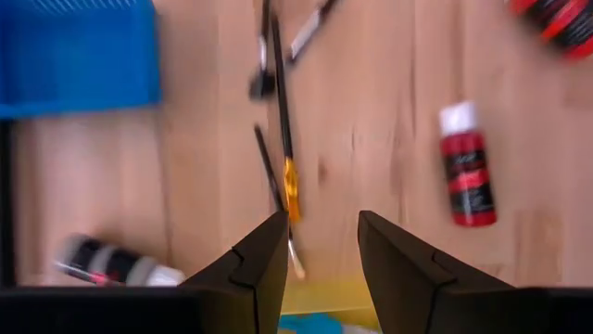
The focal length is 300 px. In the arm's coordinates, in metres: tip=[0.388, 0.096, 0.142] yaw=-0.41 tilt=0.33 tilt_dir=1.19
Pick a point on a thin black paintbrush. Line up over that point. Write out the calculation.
Thin black paintbrush: at (299, 270)
Where the gripper would land: (313, 188)
Offset right in the image: about -0.012 m
Offset up in the image: about -0.073 m
Image right, in the arm's axes = (cos(yaw), sin(yaw)) = (cos(-0.41), sin(-0.41)) = (0.917, -0.399)
Image up, in the arm's axes = (-sin(yaw), cos(yaw)) = (0.399, 0.917)
Move = offset right * image right + offset up * image up = -0.012 * (0.917, -0.399) + (-0.073) * (0.399, 0.917) = (-0.040, -0.062) m
Target = tip + move = (0.388, 0.096) + (-0.040, -0.062) = (0.348, 0.034) m
Length of the move = sqrt((-0.040)^2 + (-0.062)^2) = 0.074 m
Lined up before moving (within 0.02 m)? 0.074 >= 0.02, so no
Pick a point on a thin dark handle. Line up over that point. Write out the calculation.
Thin dark handle: at (281, 80)
Where the gripper would land: (313, 188)
Offset right in the image: about -0.028 m
Offset up in the image: about 0.097 m
Image right, in the arm's axes = (cos(yaw), sin(yaw)) = (cos(-0.41), sin(-0.41)) = (0.917, -0.399)
Image up, in the arm's axes = (-sin(yaw), cos(yaw)) = (0.399, 0.917)
Move = offset right * image right + offset up * image up = -0.028 * (0.917, -0.399) + 0.097 * (0.399, 0.917) = (0.013, 0.100) m
Target = tip + move = (0.388, 0.096) + (0.013, 0.100) = (0.401, 0.196) m
Length of the move = sqrt(0.013^2 + 0.100^2) = 0.101 m
Lined up before moving (within 0.02 m)? 0.101 >= 0.02, so no
